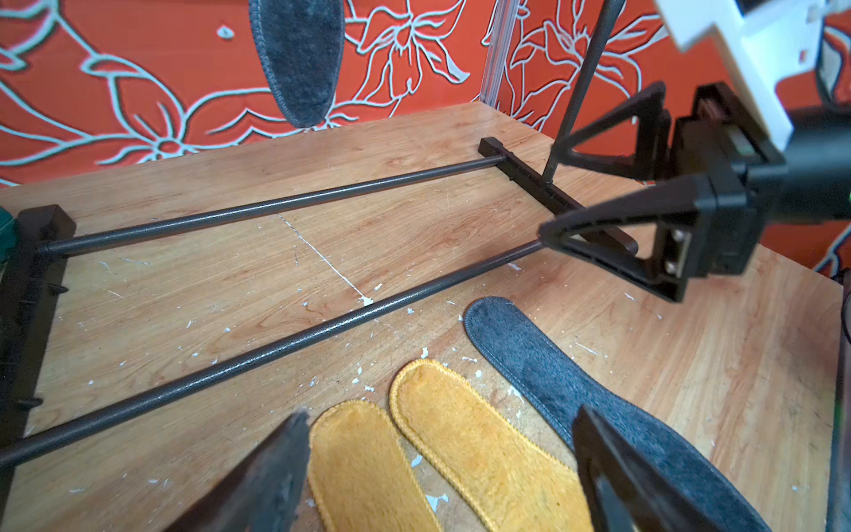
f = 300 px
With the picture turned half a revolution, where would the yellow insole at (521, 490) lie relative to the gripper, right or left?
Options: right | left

left

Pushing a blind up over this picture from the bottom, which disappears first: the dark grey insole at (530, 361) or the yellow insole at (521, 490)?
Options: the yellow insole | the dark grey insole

the yellow insole

